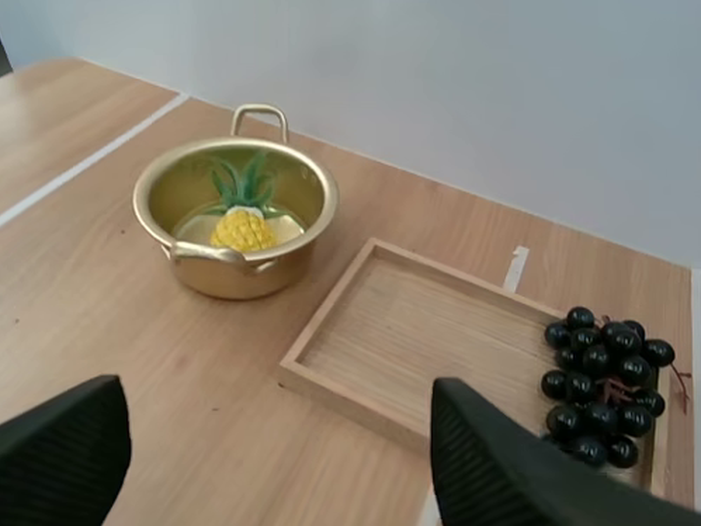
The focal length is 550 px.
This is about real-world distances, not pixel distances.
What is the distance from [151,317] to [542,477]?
1.334 feet

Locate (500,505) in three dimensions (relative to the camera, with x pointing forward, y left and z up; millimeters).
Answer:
(78, -21, -35)

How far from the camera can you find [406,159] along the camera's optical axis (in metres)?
0.60

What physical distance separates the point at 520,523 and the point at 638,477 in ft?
1.18

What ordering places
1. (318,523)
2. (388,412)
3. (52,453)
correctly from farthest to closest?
(388,412) → (318,523) → (52,453)

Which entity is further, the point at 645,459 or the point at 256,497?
the point at 645,459

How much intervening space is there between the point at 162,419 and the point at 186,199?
0.21 metres

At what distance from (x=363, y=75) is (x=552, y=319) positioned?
0.31 metres

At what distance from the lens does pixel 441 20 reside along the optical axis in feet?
1.62

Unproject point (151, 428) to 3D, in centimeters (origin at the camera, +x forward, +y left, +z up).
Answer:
(36.9, 13.5, -11.2)

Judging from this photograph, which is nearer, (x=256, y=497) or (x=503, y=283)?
(x=256, y=497)

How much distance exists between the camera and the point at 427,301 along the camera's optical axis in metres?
0.47

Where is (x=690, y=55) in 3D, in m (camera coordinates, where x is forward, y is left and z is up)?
(0.428, -0.268, 0.163)

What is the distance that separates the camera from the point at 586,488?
7.1 cm

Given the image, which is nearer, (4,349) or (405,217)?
(4,349)

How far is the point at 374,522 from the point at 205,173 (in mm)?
329

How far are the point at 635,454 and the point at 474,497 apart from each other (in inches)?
12.66

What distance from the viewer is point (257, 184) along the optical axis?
50.9 centimetres

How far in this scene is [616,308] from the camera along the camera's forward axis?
0.49m

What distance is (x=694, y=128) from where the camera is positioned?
461mm

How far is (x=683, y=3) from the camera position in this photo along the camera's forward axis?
0.41 metres

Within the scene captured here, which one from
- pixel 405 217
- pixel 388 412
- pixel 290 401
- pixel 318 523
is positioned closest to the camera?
pixel 318 523

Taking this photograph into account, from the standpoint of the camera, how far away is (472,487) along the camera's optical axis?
8.9 centimetres
